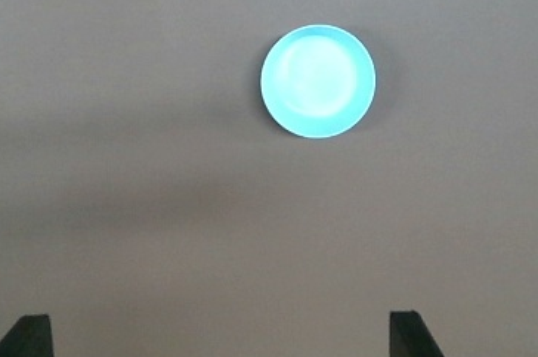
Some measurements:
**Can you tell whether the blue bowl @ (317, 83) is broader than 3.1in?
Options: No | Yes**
Yes

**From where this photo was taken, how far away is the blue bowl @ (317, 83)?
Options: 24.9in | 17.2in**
24.9in

